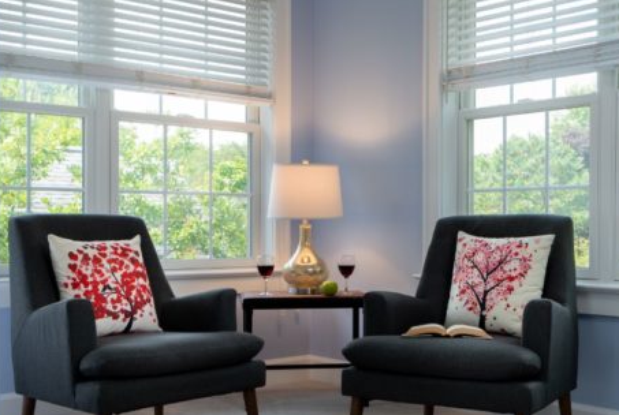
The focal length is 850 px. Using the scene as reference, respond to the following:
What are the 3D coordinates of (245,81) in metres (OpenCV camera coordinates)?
(-0.35, -0.69, 4.67)

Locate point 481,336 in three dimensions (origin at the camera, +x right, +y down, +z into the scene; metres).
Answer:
(0.66, 0.49, 3.19)

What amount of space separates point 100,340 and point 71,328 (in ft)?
1.18

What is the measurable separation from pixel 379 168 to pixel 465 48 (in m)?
0.79

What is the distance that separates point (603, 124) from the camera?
351 cm

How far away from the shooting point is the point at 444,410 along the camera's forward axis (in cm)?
398

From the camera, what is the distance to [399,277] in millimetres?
4335

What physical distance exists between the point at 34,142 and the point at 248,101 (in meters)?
1.18

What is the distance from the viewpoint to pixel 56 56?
3973 mm

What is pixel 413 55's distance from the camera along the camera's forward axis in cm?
425

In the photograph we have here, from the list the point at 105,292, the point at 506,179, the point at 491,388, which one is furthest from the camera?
the point at 506,179

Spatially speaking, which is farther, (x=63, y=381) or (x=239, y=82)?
(x=239, y=82)

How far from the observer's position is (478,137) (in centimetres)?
411

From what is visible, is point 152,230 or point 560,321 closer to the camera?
point 560,321

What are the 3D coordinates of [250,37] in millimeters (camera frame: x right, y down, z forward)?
(-322, -938, 4692)

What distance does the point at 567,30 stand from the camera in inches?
142

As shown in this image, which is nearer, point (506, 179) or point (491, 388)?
point (491, 388)

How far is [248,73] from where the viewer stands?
4.68 metres

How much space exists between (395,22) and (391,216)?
101 centimetres

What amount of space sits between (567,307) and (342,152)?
181 centimetres

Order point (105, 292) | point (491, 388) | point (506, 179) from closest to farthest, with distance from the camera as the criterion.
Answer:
point (491, 388), point (105, 292), point (506, 179)

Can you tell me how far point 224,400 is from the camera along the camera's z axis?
4.20 metres

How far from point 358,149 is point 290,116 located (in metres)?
0.48
